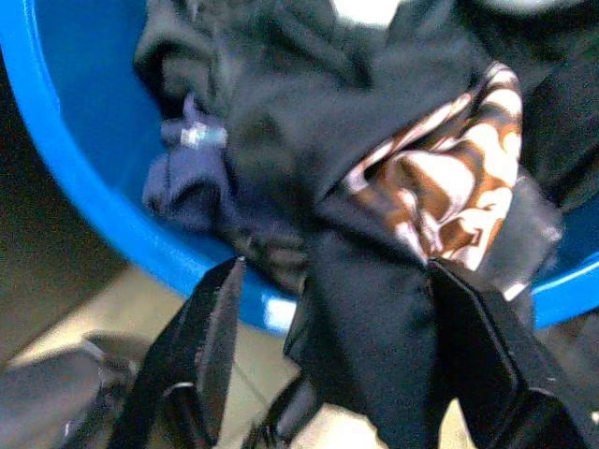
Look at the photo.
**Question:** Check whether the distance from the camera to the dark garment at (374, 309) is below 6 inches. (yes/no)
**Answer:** Yes

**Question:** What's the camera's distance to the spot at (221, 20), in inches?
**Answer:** ~7.0 inches

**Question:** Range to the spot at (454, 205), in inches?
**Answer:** ~4.5 inches

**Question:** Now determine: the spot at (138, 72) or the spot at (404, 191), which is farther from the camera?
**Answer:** The spot at (138, 72)

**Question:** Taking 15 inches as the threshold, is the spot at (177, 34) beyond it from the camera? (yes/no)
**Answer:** No

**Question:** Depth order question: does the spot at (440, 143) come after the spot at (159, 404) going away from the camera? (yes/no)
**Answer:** Yes

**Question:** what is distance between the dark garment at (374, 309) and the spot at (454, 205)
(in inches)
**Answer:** ~1.7 inches

